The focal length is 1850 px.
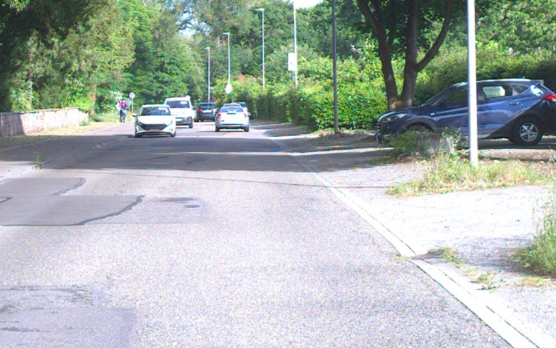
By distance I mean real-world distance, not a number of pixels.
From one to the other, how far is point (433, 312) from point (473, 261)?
3.87 m

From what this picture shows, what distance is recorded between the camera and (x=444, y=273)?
15912 millimetres

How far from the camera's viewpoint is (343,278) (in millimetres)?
15489

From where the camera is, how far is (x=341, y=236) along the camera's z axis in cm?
1989

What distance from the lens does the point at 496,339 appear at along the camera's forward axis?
11621 millimetres

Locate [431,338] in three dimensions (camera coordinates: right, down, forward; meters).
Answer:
(0.97, 1.03, 11.72)

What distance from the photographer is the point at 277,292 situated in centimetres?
1434

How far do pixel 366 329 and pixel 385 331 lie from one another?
0.59 ft

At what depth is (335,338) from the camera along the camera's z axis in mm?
11627

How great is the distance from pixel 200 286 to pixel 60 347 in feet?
12.3

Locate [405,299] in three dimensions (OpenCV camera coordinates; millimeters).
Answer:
(955, 929, 13879)

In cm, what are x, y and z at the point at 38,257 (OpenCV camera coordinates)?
(-228, 79, 1760)

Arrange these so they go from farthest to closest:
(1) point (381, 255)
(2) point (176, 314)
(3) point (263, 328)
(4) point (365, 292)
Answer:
(1) point (381, 255)
(4) point (365, 292)
(2) point (176, 314)
(3) point (263, 328)

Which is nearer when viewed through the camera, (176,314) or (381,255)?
(176,314)

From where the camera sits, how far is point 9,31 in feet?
221

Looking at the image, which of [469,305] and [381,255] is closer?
[469,305]

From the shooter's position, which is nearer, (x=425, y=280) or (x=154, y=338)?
(x=154, y=338)

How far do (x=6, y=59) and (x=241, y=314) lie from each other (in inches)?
2421

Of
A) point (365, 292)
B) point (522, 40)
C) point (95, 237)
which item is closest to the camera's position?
point (365, 292)

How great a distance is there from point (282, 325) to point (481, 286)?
3.03 metres

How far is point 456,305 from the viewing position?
1346 cm

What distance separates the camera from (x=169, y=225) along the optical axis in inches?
853

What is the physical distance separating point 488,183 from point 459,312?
15156mm
